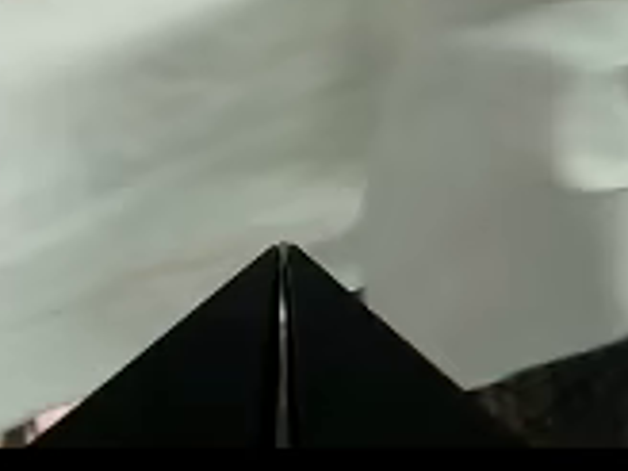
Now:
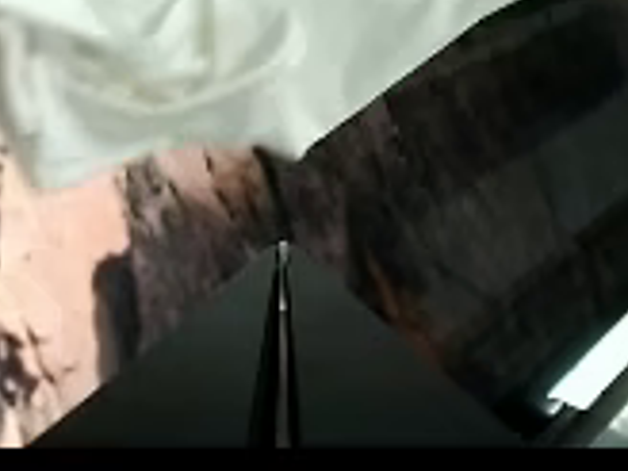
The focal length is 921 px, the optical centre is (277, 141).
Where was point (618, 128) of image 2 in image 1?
out of view
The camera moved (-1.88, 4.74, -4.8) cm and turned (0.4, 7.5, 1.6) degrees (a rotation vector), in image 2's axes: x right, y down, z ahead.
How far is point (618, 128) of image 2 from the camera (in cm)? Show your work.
In image 1: out of view, so can't triangulate
Estimated depth ≈ 81.7 cm
